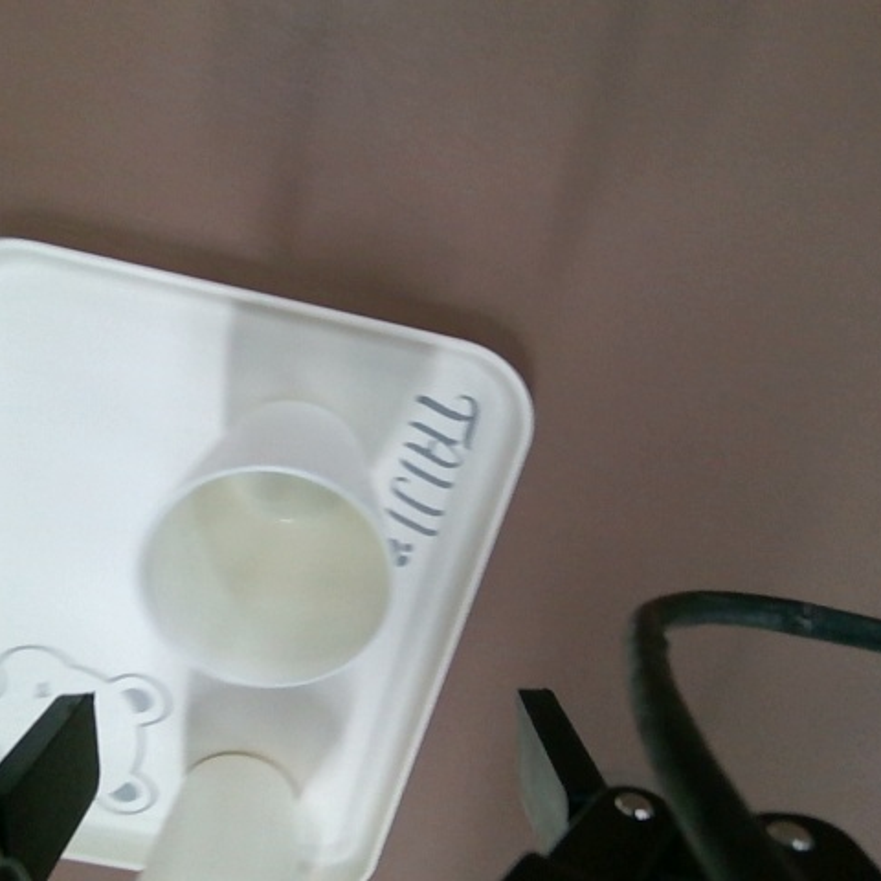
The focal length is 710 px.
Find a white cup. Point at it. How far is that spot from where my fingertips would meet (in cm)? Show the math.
Where the fingertips would meet: pixel (306, 702), depth: about 16.4 cm
White cup: pixel (232, 825), depth: about 32.0 cm
Forward = object depth - fingertip depth = 32.0 - 16.4 = 15.6 cm
Right of the fingertips: about -4.4 cm
Down from the fingertips: about 11.3 cm
Distance = sqrt(forward^2 + right^2 + down^2) = sqrt(15.6^2 + (-4.4)^2 + 11.3^2) = 19.8 cm
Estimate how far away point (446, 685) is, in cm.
33.1
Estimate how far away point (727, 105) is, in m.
0.231
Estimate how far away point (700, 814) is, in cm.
9.1
